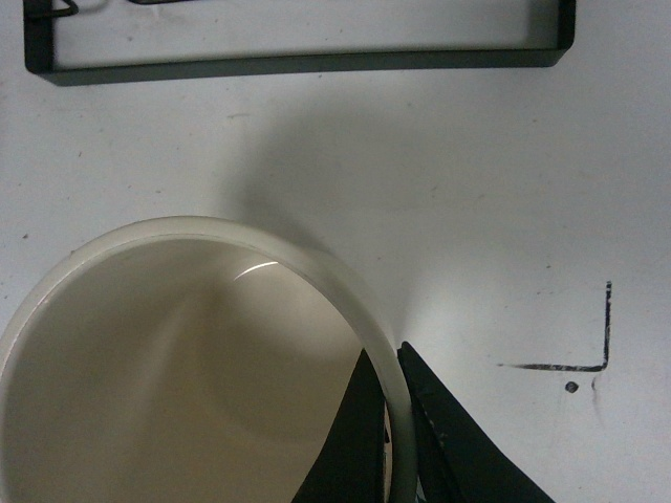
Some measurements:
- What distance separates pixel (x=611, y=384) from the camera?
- 6.4 in
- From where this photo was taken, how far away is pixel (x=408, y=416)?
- 3.1 in
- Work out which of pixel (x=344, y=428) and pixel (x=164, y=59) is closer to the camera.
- Pixel (x=344, y=428)
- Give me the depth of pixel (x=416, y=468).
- 3.1 in
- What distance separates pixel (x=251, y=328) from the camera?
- 6.3 in
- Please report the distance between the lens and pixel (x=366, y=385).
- 3.2 in
